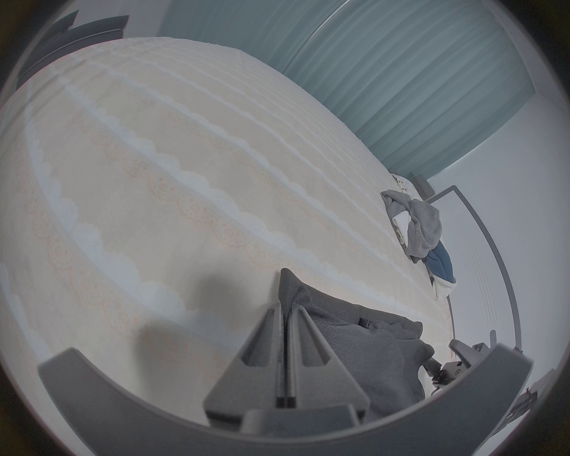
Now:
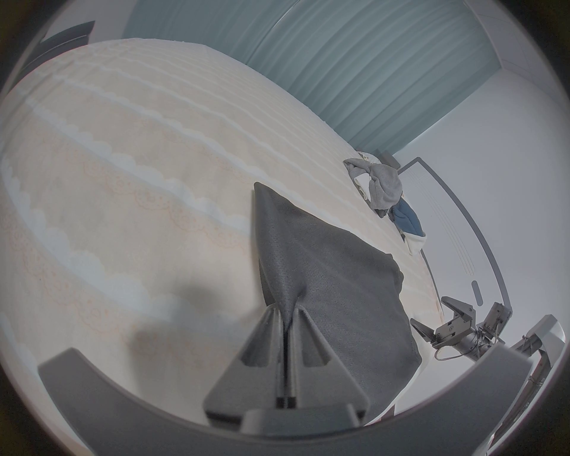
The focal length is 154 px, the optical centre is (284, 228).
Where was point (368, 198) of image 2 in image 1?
[405, 242]
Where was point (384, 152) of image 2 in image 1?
[419, 176]
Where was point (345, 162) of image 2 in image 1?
[382, 194]
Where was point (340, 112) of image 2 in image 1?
[377, 130]
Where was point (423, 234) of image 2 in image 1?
[453, 280]
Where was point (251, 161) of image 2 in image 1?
[275, 222]
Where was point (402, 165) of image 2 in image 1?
[436, 192]
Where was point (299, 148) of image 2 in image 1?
[338, 186]
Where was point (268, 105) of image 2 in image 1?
[304, 123]
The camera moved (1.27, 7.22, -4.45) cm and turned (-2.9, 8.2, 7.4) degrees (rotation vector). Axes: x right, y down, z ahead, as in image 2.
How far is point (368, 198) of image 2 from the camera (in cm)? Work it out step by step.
Match in image 1: (405, 242)
Lens distortion: too large to triangulate
Depth: about 42.3 cm
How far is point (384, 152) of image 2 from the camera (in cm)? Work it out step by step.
Match in image 1: (419, 176)
Lens distortion: too large to triangulate
Depth: about 144.8 cm
